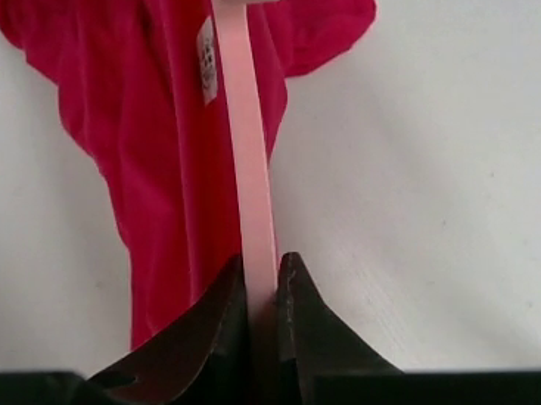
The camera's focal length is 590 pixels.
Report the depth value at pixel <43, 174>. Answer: 0.403 m
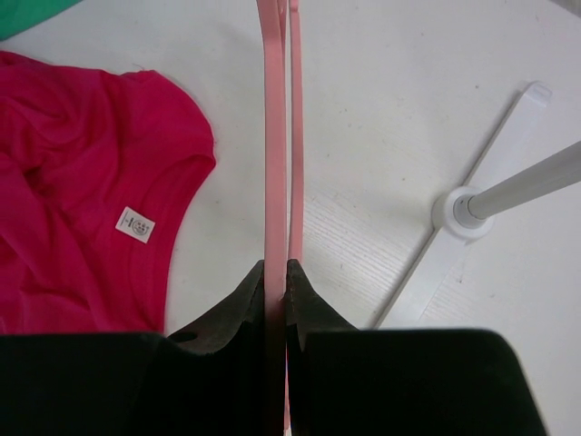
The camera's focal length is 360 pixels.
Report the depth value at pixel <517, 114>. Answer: 0.403 m
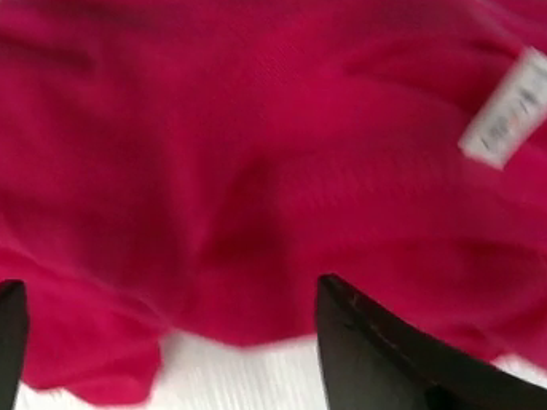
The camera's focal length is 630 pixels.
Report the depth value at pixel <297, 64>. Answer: 0.191 m
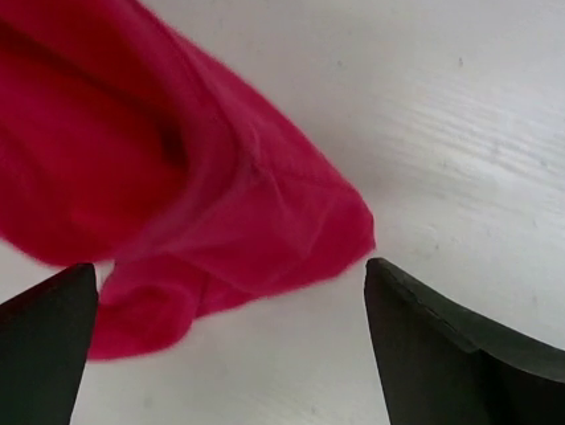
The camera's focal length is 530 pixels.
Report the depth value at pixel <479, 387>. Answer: 0.076 m
